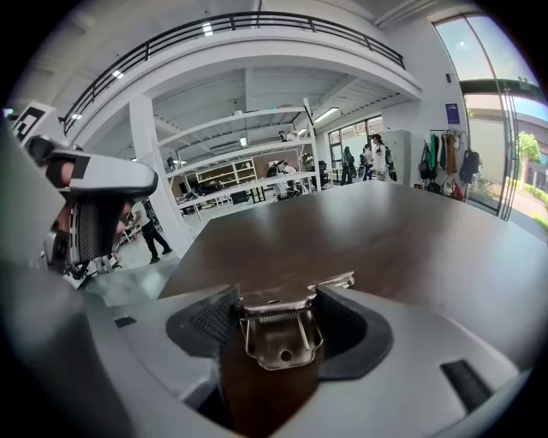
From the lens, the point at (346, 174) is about 4.23 m away.
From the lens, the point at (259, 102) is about 2.46 m away.
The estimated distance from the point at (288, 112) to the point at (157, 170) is 1.86 m.
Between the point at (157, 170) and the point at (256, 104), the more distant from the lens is the point at (256, 104).
